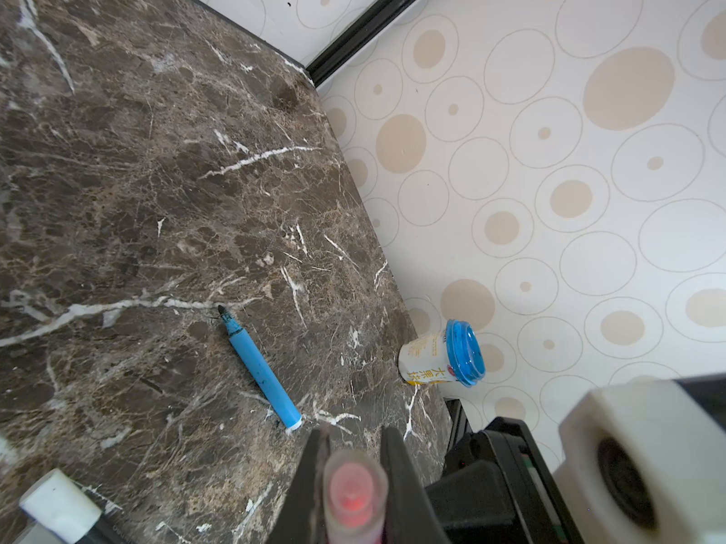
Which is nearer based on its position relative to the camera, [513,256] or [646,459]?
[646,459]

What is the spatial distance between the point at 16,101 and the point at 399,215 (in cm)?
55.2

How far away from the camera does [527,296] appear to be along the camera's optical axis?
0.585 meters

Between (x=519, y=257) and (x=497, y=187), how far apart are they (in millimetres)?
128

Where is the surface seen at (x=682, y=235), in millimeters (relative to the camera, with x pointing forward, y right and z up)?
(482, 486, 52)

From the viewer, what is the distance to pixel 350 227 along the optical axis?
515 millimetres

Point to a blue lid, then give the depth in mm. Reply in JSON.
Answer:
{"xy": [465, 354], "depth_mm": 441}

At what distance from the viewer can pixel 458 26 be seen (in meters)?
0.540

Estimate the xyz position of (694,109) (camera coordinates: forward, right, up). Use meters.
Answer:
(0.450, 0.469, 0.216)

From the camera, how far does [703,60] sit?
1.433ft

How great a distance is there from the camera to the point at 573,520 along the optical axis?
0.119 m

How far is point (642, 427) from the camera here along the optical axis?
0.231 ft

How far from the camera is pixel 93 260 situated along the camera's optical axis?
192 mm

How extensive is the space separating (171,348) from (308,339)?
14.8 cm

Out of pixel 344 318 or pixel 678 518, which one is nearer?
pixel 678 518

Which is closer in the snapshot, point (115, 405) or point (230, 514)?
point (115, 405)

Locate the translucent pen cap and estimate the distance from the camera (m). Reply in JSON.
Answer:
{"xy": [354, 490], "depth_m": 0.068}

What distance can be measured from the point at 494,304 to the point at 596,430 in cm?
56.8

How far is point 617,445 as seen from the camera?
0.243 ft

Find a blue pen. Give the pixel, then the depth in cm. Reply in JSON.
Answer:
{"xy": [259, 370], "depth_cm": 25.6}
